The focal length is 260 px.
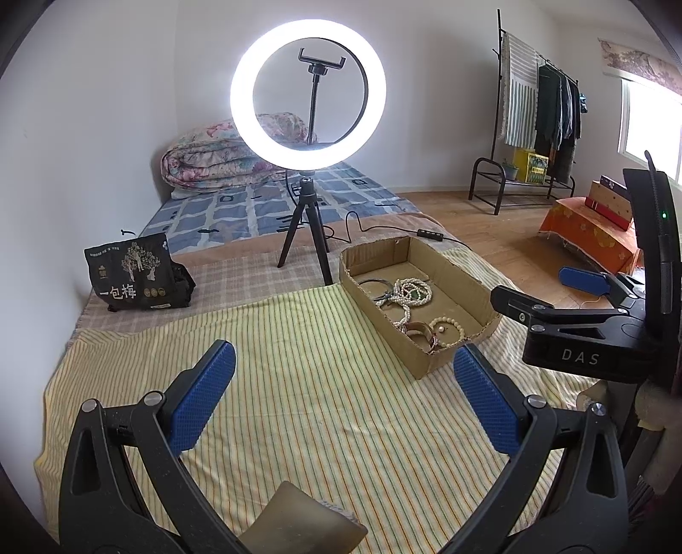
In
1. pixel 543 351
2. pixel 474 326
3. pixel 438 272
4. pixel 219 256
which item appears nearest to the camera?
pixel 543 351

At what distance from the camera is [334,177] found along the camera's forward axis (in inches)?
48.21

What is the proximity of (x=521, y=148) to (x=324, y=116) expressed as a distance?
62.65 inches

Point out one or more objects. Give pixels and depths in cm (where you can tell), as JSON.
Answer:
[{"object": "striped yellow cloth", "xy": [320, 384], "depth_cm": 31.5}, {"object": "cream bead bracelet", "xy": [448, 330]}, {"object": "dark bangle", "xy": [375, 285]}, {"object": "pearl necklace", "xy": [411, 291]}, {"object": "brown watch", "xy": [420, 330], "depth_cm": 37.4}, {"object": "black printed bag", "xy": [132, 272], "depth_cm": 37.4}]

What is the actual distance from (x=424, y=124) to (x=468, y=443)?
2.026 metres

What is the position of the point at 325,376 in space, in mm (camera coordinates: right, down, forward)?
(-23, 142, 326)

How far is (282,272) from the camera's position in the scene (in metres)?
0.528

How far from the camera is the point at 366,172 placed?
1.820 metres

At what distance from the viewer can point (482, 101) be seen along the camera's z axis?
1.681 m

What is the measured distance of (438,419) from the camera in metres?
0.266

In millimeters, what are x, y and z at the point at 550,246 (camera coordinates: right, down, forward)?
(1381, -150, 1338)

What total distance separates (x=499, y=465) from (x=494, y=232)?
5.038 ft

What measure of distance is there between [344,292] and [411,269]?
15.0 centimetres

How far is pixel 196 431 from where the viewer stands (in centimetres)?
6.8

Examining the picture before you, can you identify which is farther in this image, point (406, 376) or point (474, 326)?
point (474, 326)

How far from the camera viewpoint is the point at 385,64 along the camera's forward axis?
54.41 inches

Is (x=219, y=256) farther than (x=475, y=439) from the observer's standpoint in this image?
Yes

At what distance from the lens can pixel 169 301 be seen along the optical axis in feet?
1.348
